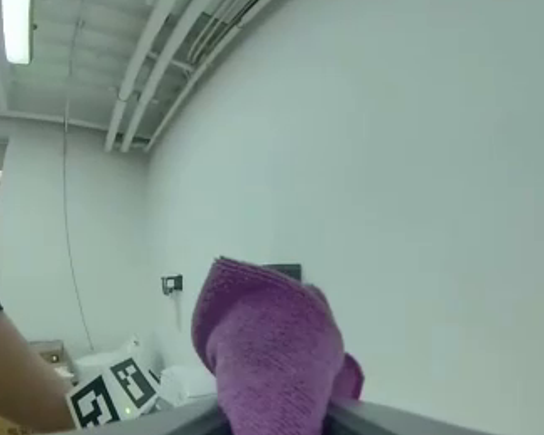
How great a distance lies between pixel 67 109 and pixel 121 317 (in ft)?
6.919

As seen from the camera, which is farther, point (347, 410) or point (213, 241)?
point (213, 241)

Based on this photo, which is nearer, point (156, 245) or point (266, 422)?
point (266, 422)

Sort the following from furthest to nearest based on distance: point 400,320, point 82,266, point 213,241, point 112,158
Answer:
point 112,158 > point 82,266 > point 213,241 > point 400,320

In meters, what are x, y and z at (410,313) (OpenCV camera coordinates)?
(0.342, 0.224, 0.535)

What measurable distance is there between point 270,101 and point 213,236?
722mm

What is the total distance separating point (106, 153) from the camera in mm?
2478

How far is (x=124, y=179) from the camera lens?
2518 mm

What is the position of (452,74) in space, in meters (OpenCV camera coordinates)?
(0.450, -0.387, 0.542)

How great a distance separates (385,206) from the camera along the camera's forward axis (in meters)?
0.640

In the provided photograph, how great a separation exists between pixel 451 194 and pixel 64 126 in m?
3.290

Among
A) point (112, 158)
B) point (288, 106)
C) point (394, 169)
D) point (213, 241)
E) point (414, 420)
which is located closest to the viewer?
point (414, 420)

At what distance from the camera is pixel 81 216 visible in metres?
2.180

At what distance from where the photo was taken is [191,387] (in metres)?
0.814

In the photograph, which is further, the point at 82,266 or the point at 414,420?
the point at 82,266

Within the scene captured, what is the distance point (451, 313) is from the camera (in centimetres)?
46.6

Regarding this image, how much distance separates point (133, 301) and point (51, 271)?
843 millimetres

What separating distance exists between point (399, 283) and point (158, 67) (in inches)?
75.53

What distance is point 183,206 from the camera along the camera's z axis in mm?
1706

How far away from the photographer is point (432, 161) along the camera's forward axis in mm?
563

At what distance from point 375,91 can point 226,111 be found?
2.985ft

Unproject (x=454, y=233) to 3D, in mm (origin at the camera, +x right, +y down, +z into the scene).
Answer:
(413, 21, 499)

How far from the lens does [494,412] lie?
0.326 meters
